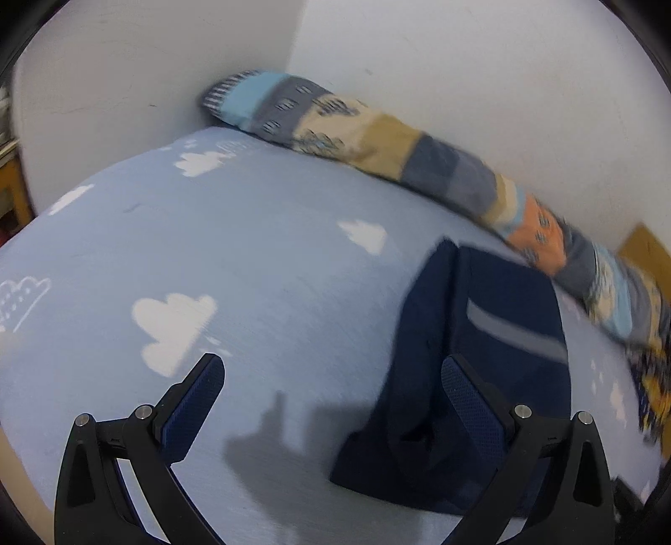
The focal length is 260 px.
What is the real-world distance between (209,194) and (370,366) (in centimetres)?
35.5

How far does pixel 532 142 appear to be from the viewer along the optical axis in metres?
0.705

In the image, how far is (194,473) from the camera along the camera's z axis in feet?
0.436

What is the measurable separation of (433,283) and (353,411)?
0.161 metres

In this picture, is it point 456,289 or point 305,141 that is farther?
point 305,141

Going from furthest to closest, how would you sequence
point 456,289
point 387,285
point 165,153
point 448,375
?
point 165,153
point 387,285
point 456,289
point 448,375

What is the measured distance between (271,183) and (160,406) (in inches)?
17.36

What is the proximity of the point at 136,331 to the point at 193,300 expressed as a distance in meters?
0.071

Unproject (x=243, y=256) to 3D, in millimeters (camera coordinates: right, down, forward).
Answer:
(-111, -29, 299)

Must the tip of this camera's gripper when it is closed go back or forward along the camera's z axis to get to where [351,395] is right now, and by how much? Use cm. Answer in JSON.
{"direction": "forward", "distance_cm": 8.5}

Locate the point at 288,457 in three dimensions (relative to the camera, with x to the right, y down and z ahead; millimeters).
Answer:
(-36, 137, 165)

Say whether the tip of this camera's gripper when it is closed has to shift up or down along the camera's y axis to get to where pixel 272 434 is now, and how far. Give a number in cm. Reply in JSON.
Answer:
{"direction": "down", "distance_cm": 8.7}

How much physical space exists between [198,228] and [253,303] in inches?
5.97

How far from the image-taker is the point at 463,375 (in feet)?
0.286

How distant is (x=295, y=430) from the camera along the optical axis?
18.2 cm

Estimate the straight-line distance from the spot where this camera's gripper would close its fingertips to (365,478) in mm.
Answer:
121

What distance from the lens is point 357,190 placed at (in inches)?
19.66

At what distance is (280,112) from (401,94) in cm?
58.5

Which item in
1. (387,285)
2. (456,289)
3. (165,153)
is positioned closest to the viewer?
(456,289)

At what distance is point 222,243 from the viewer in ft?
1.004

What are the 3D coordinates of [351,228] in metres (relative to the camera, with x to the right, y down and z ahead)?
(0.026, -0.082, 0.397)

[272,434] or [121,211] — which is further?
[121,211]

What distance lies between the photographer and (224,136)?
572 millimetres

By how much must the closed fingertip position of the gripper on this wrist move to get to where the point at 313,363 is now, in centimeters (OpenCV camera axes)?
(-1.9, 4.1, 9.8)

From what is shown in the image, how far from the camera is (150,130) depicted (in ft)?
1.506

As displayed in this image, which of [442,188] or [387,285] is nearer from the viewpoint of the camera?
[387,285]

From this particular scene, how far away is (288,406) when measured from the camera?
7.68 inches
